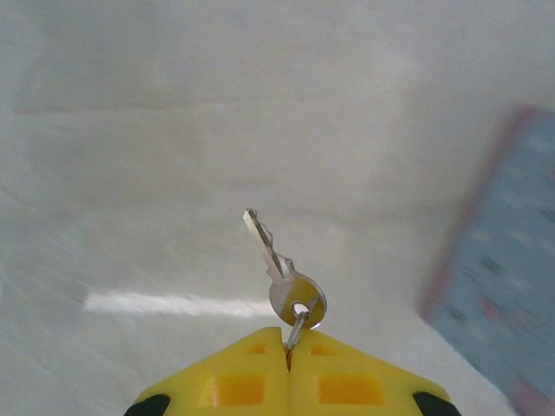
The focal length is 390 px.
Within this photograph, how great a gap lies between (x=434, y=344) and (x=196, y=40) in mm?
211

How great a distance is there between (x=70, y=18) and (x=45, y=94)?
0.022 m

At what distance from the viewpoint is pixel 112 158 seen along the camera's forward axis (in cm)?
12.3

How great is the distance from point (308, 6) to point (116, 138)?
7.6 centimetres

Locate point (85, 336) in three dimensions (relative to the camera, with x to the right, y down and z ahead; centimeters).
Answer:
(-7.1, 4.7, 14.4)

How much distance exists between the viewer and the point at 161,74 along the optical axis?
4.67 inches

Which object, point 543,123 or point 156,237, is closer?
point 156,237

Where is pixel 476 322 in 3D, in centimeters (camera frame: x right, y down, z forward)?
(9.4, 5.4, 17.9)

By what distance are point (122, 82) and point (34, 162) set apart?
3.5cm

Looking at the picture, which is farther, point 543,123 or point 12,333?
point 543,123

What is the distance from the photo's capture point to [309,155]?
0.488 feet

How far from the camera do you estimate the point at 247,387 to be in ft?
0.239

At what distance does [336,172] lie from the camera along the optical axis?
156 millimetres

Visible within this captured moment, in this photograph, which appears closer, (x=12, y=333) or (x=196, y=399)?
(x=196, y=399)

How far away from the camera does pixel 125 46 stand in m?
0.112

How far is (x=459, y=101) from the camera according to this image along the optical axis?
16.5 centimetres

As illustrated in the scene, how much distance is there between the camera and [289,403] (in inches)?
2.41

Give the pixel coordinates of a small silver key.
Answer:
(277, 268)
